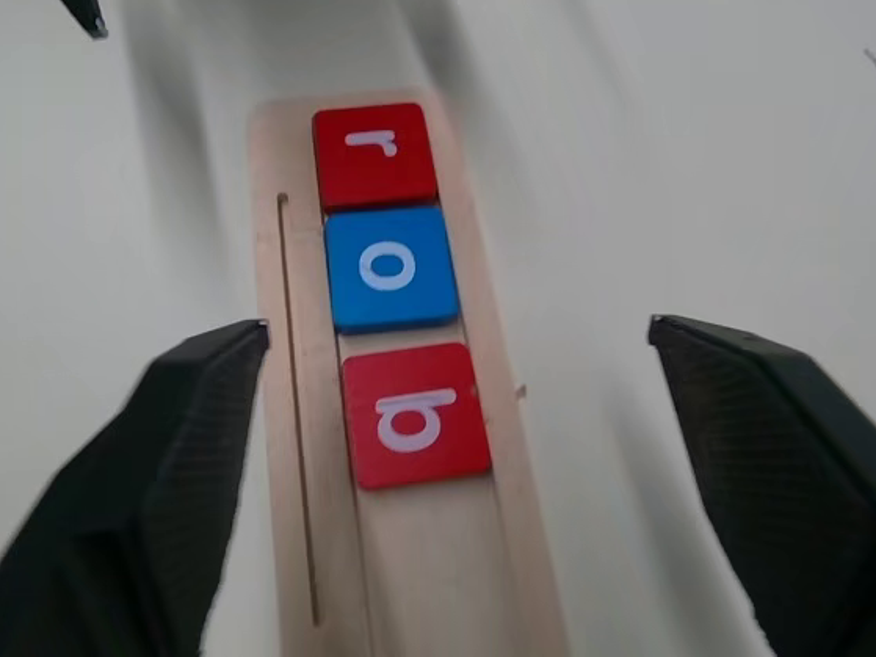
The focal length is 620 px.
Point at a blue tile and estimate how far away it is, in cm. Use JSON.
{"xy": [387, 256], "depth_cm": 14.3}
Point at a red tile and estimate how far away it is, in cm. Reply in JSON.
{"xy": [412, 405], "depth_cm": 13.1}
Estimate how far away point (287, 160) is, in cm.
15.9
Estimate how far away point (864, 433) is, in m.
0.065
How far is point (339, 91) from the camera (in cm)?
17.3
